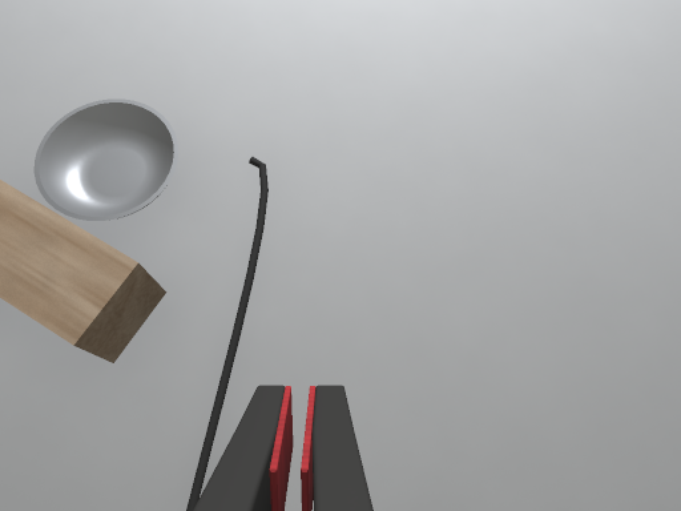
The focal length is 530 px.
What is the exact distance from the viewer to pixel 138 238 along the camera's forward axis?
0.348 metres

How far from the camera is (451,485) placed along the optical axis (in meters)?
0.298

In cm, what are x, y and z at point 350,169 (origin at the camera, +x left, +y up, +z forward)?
(-0.7, 6.1, 37.1)

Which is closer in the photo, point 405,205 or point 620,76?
point 405,205

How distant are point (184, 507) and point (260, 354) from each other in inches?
3.64

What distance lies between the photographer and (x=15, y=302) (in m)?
0.275

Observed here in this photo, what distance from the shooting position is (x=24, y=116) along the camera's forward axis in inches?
14.95

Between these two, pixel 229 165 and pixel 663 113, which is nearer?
pixel 229 165

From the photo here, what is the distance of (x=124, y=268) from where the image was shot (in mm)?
283

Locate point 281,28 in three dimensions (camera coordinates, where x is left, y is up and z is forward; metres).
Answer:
(0.047, 0.179, 0.415)

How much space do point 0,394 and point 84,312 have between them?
9.2cm

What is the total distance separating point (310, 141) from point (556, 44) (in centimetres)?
21.4

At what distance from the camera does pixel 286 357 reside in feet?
1.056

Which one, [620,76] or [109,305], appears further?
[620,76]

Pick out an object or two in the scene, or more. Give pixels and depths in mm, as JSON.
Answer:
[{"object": "bowl", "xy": [105, 160], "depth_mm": 364}, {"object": "block", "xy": [71, 278], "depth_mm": 280}]

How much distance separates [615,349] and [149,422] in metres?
0.287

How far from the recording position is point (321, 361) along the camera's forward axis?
32.2 cm

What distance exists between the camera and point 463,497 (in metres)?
0.296
